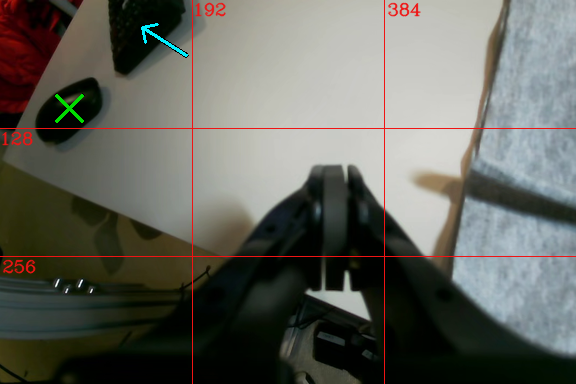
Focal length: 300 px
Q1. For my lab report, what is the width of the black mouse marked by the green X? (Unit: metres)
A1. 0.065 m

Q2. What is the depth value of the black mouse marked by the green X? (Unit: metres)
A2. 0.408 m

